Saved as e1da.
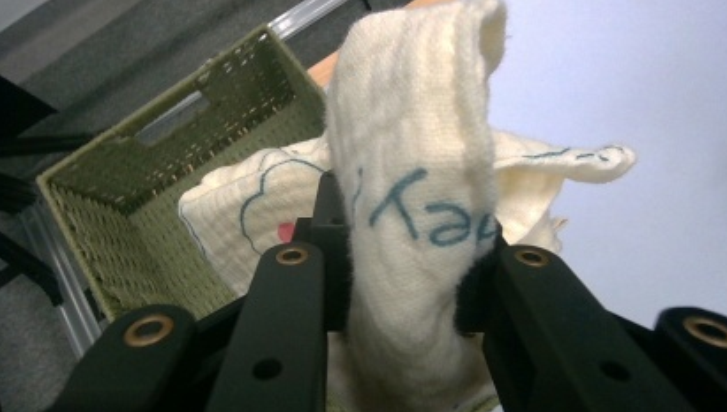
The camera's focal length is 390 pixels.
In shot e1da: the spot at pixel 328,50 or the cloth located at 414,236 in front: the cloth located at 414,236
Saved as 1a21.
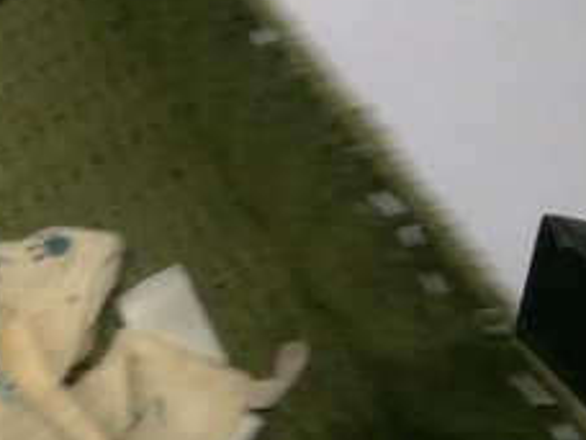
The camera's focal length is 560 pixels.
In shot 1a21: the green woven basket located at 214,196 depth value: 0.24 metres
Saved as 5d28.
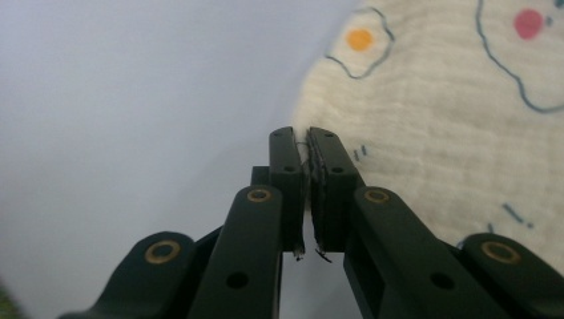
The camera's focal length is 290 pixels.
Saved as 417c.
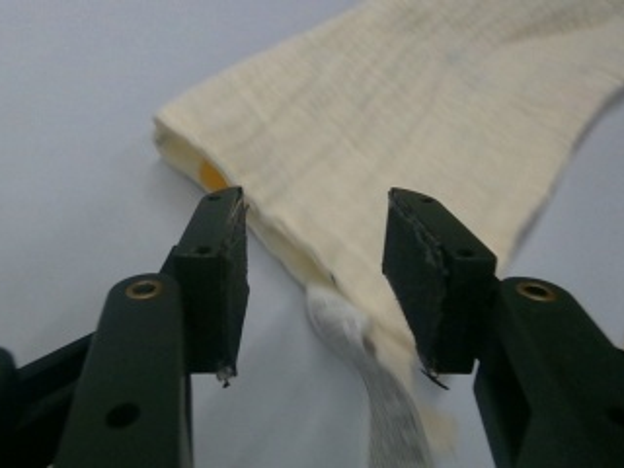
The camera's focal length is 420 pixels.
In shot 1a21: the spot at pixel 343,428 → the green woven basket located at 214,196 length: 0.11 metres
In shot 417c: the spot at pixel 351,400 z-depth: 0.14 metres
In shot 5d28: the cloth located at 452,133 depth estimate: 0.12 metres
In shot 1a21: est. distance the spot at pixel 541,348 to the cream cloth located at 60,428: 0.15 metres
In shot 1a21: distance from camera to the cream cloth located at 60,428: 0.18 metres
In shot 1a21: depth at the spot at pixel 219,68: 0.18 metres
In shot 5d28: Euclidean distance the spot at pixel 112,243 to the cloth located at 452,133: 0.15 metres
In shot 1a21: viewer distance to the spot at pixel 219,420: 0.21 metres
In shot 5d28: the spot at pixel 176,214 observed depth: 0.13 metres
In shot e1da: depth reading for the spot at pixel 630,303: 0.38 metres
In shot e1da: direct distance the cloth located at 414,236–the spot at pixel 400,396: 0.04 metres
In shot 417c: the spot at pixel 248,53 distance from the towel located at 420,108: 0.10 metres
